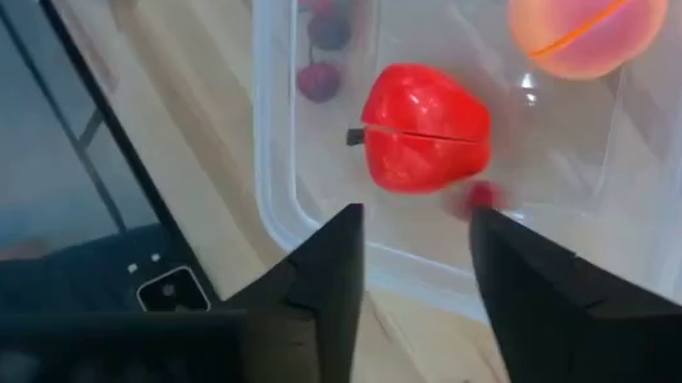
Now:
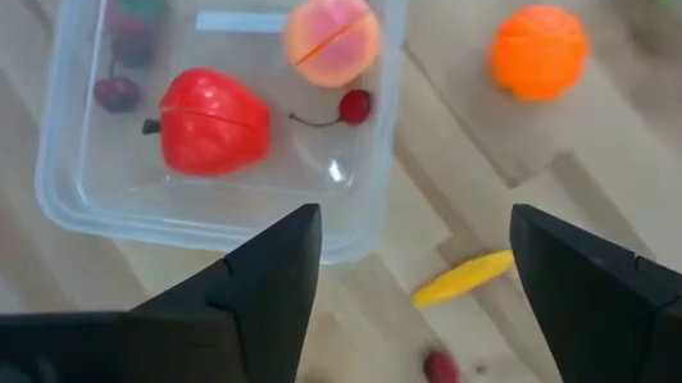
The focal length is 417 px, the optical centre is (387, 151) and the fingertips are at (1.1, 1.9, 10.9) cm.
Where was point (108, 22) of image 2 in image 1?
[301, 3]
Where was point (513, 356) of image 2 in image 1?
out of view
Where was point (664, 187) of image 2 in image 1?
out of view
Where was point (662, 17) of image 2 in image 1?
out of view
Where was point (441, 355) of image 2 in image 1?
out of view
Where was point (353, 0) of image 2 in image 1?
out of view
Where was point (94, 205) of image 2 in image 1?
[308, 217]
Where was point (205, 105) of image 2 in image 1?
[411, 114]
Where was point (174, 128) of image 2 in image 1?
[379, 142]
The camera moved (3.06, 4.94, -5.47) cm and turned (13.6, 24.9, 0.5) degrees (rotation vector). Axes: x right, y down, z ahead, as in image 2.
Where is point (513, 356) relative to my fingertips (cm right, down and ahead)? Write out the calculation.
In image 1: out of view, so can't triangulate
Depth by eye ≈ 24.5 cm
Right of the camera ≈ 7.5 cm
Down from the camera ≈ 12.2 cm
Offset = (right, down, depth) - fingertips = (7.5, 12.2, 24.5) - (1.1, 1.9, 10.9) = (6.4, 10.3, 13.6) cm
Would the fingertips close on that exact spot? no
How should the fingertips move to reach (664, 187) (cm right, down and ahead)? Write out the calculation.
In image 1: out of view, so can't triangulate
Depth by eye ≈ 24.6 cm
Right of the camera ≈ 16.5 cm
Down from the camera ≈ 2.2 cm
Offset = (right, down, depth) - fingertips = (16.5, 2.2, 24.6) - (1.1, 1.9, 10.9) = (15.4, 0.3, 13.7) cm
Would the fingertips close on that exact spot? no
